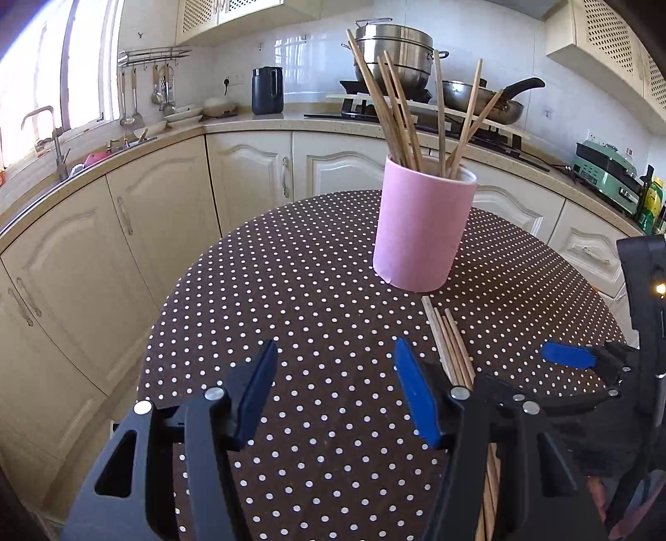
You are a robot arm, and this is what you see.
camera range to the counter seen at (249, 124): 71 centimetres.
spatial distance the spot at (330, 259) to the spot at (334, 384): 14 centimetres.
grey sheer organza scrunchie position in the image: Can't see any grey sheer organza scrunchie.
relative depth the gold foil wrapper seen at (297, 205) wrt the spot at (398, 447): Not found.
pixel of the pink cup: (424, 224)
